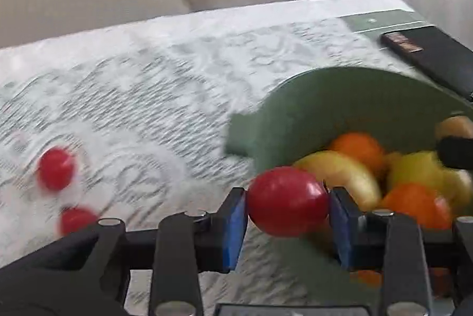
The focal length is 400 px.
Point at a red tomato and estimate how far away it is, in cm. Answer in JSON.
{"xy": [288, 201], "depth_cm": 13.9}
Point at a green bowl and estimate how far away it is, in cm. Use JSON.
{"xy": [343, 88], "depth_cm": 29.8}
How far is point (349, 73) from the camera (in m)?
0.30
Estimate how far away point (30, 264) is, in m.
0.07
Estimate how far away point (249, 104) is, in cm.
37.3
